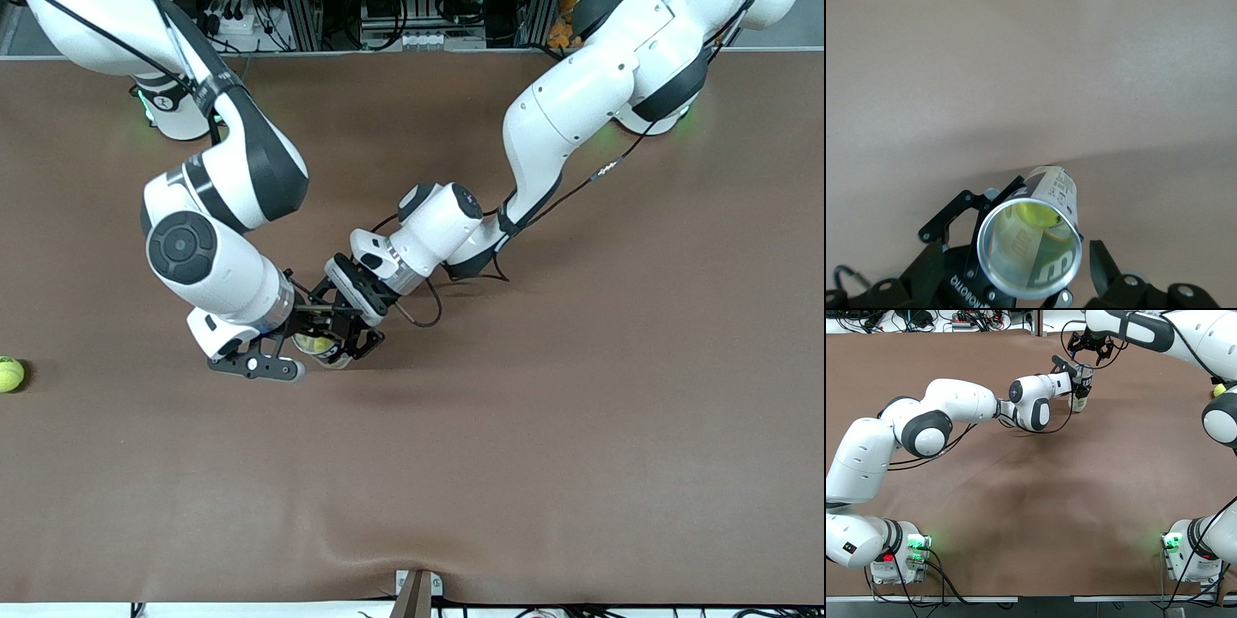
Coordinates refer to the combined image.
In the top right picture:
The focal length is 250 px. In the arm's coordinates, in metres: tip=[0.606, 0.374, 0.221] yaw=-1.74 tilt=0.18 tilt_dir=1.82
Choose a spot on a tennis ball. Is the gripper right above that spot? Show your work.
Tennis ball: pixel (1040, 215)
Where the gripper would land: (1048, 167)
Offset right in the picture ≈ 0.005 m, ignoring height (the point only appears left of the landing spot because of the viewpoint)
Offset up in the picture ≈ -0.018 m
Picture right, in the arm's axes = (cos(yaw), sin(yaw)) = (cos(-1.74), sin(-1.74)) = (-0.168, -0.986)
Picture up, in the arm's axes = (-sin(yaw), cos(yaw)) = (0.986, -0.168)
Move = offset right × picture right + offset up × picture up = 0.005 × (-0.168, -0.986) + (-0.018) × (0.986, -0.168) = (-0.019, -0.002) m
Target = tip + move = (0.606, 0.374) + (-0.019, -0.002) = (0.587, 0.372) m
Length of the move = √((-0.019)² + (-0.002)²) = 0.019 m
Lined up (within 0.02 m)? 0.019 < 0.02, so yes
